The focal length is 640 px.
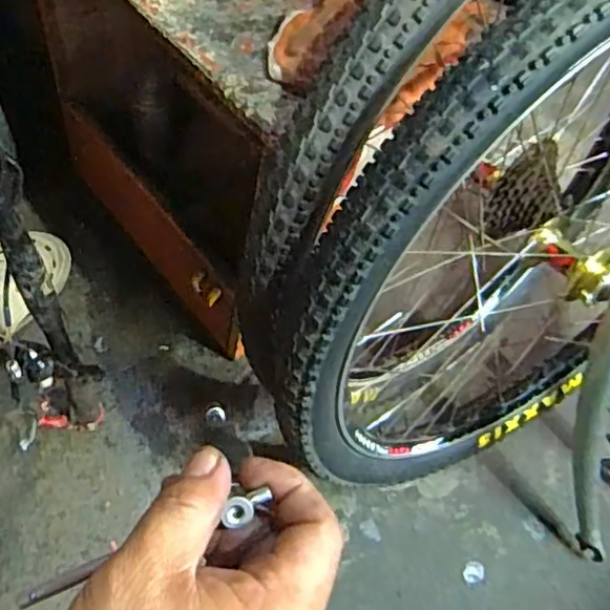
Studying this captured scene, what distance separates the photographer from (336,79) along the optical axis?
43.5cm

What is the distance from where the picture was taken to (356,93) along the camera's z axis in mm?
433

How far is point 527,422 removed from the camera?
90.7cm

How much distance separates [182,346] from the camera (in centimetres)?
89.5

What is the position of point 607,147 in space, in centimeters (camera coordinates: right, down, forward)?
(37.3, -20.8, 85.7)

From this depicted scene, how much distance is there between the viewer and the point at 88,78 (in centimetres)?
82.0

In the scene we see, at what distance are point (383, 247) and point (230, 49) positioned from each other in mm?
233

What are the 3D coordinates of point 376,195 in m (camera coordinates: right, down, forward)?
(0.042, -0.074, 0.421)

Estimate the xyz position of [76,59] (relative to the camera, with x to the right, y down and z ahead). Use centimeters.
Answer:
(-31.1, -33.3, 79.3)

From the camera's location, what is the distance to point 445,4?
1.416 ft

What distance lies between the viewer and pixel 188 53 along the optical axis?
0.514m

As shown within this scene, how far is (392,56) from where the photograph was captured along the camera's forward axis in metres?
0.426

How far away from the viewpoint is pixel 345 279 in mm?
446
